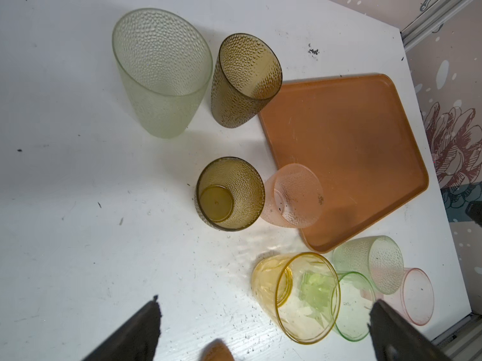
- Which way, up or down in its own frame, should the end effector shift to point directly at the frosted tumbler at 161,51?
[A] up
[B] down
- A
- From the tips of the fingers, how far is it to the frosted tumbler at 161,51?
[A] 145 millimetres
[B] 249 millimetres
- B
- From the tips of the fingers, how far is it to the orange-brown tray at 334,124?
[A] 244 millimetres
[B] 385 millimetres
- B
